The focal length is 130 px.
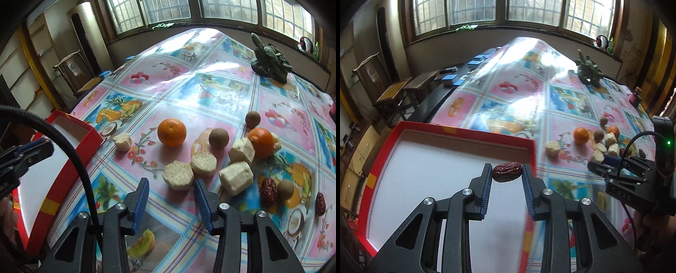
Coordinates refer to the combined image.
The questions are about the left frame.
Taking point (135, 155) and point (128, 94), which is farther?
point (128, 94)

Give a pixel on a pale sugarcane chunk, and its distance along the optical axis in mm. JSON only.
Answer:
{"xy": [178, 176], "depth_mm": 117}

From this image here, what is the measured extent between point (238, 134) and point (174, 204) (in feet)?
0.38

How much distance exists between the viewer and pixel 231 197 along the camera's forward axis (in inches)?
4.42

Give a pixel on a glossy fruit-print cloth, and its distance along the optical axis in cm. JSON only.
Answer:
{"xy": [210, 84], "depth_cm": 22.7}

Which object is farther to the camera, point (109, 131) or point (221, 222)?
point (109, 131)

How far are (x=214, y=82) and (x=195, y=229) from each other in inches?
10.15

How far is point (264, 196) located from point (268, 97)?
20.1 cm

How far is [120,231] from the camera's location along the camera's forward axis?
58 millimetres

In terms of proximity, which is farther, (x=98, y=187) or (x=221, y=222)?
(x=98, y=187)

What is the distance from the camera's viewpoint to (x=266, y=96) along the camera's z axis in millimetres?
186

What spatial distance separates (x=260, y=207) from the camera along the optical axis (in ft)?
0.32

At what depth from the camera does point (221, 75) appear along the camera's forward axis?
9.59 inches

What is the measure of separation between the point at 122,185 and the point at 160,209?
0.171ft

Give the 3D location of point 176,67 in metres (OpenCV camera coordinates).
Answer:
(0.018, -0.200, 0.272)

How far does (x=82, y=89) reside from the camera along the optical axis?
1196 millimetres

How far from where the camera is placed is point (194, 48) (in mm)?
290

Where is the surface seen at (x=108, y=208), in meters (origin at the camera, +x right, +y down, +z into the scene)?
(-0.069, 0.067, 0.125)

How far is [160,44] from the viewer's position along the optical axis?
31.5 centimetres
